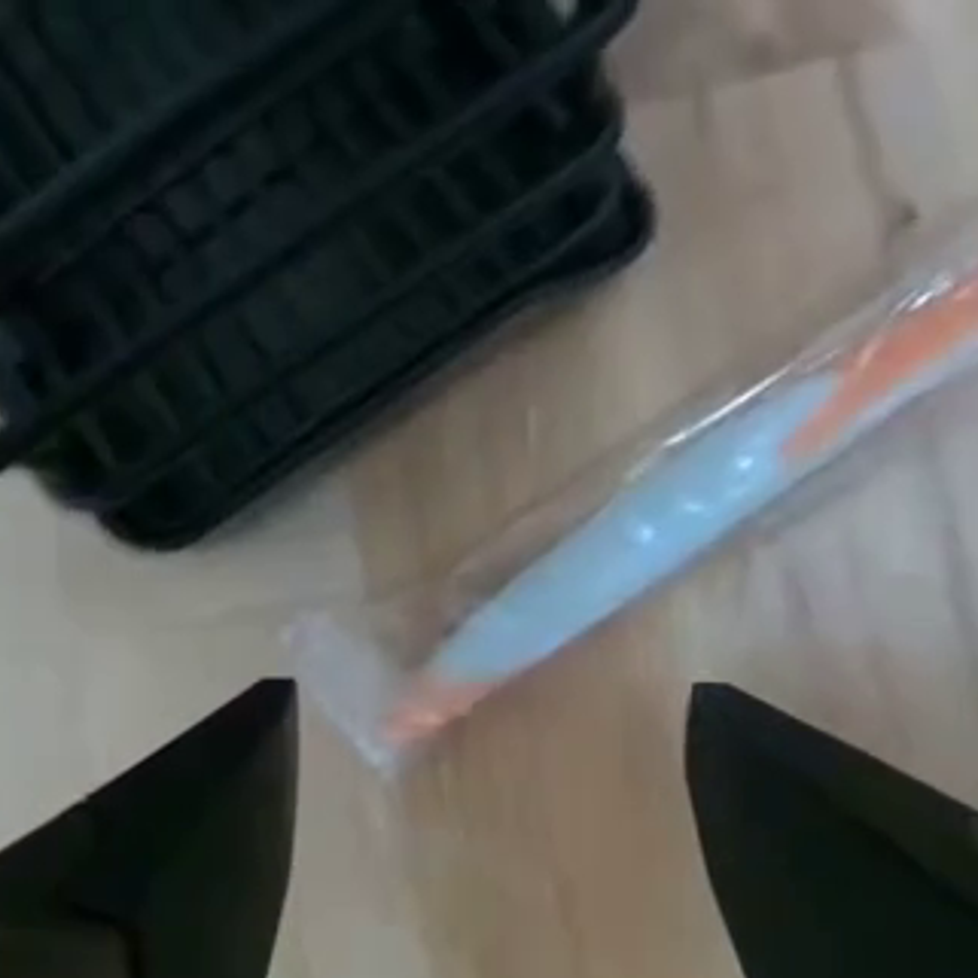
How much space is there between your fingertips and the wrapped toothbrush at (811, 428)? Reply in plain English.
5.8 cm from the fingertips.

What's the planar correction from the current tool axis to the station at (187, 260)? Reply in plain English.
Jog 3.9 cm to the left and 4.6 cm up.

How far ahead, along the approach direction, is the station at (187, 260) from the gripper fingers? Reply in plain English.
Around 4.0 cm forward.

